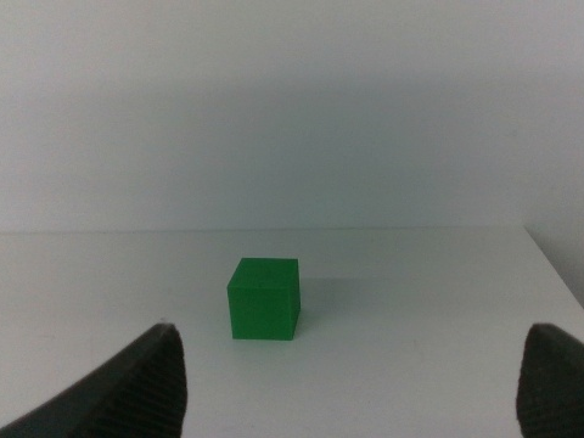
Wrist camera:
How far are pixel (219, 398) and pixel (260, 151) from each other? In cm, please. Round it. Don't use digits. Thirty-one centimetres
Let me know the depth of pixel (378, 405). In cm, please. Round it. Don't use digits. Thirty-eight centimetres
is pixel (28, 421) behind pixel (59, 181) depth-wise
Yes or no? No
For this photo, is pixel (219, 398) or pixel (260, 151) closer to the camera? Pixel (219, 398)
